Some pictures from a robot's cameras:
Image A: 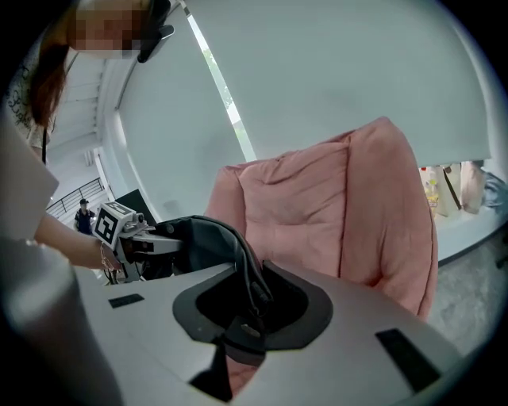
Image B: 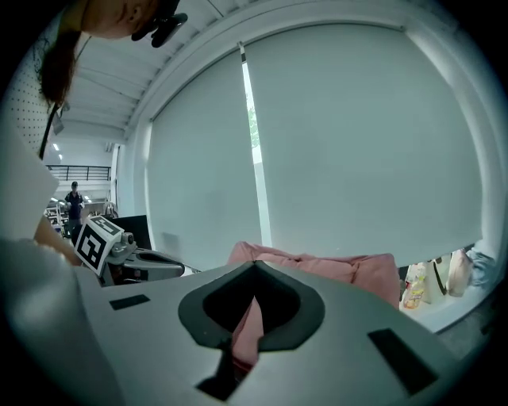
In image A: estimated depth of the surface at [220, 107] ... 52.3 centimetres
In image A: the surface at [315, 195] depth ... 29.3 centimetres
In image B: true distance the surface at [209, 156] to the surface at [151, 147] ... 123.3 centimetres
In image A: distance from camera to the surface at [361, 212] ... 19.2 centimetres
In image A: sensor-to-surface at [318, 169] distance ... 28.2 centimetres
